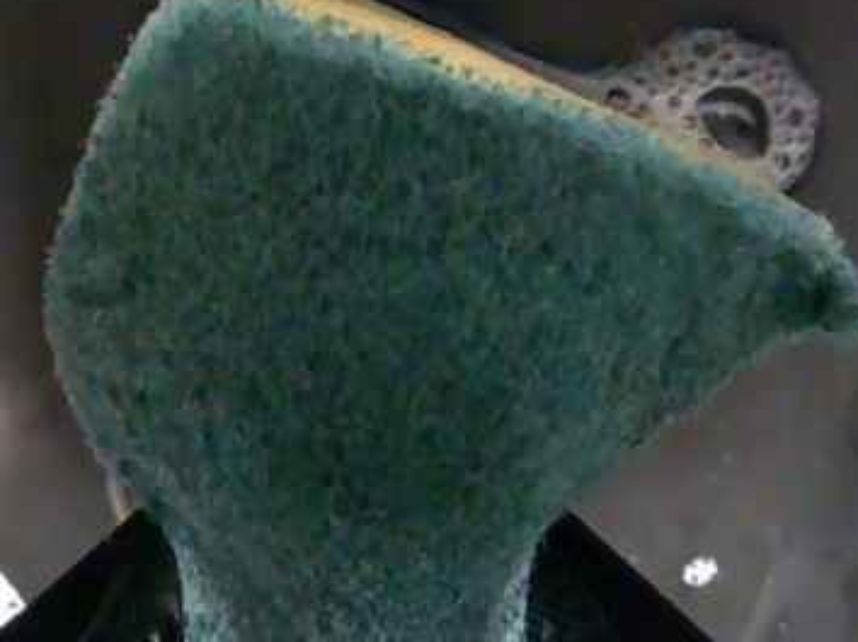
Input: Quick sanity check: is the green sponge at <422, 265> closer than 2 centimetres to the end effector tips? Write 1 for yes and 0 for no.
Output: 0
